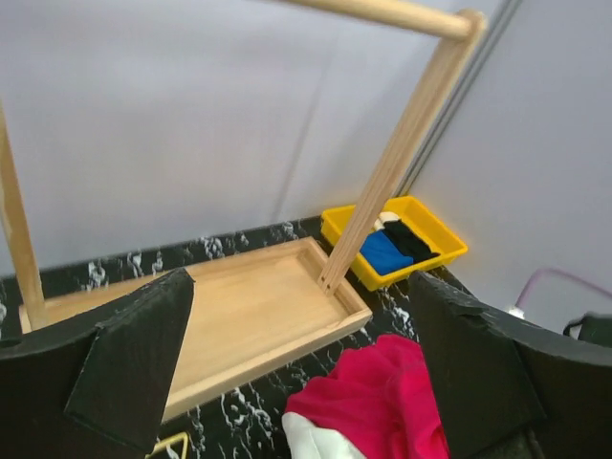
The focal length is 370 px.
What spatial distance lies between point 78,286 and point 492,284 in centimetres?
98.2

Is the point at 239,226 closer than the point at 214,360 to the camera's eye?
No

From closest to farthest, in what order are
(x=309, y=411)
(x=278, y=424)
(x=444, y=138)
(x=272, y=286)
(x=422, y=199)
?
(x=309, y=411), (x=278, y=424), (x=272, y=286), (x=444, y=138), (x=422, y=199)

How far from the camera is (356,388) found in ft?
1.720

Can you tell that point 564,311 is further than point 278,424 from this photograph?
Yes

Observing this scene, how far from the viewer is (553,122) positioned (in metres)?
0.837

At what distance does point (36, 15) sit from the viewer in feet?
1.385

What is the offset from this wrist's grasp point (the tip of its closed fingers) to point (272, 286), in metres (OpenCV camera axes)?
(-0.074, 0.095, 0.651)

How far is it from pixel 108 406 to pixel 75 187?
617 mm

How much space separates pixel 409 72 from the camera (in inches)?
33.09

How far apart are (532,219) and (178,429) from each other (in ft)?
2.913

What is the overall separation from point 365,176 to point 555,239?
1.601ft

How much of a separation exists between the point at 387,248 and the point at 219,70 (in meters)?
0.603

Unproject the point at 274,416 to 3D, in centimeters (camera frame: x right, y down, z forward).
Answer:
(-5.3, 30.0, 60.6)

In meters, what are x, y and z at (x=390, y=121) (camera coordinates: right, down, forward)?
(0.208, -0.278, 0.930)

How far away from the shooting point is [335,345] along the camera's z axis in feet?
2.447

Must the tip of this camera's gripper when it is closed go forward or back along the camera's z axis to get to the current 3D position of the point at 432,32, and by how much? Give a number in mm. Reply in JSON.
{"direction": "forward", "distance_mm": 303}

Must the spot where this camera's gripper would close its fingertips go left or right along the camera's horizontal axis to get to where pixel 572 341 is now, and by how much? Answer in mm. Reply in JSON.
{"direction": "right", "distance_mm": 61}

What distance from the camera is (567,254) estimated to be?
2.816 ft

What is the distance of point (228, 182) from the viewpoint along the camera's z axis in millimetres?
772

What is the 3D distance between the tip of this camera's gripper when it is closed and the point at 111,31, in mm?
492

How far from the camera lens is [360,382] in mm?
557

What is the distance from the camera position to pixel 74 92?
1.626ft

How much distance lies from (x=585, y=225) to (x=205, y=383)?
854mm

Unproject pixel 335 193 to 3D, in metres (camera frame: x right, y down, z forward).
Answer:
(0.076, -0.107, 1.018)

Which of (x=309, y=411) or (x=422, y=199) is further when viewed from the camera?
(x=422, y=199)

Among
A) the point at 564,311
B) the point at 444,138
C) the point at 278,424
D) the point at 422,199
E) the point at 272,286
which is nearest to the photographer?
the point at 278,424
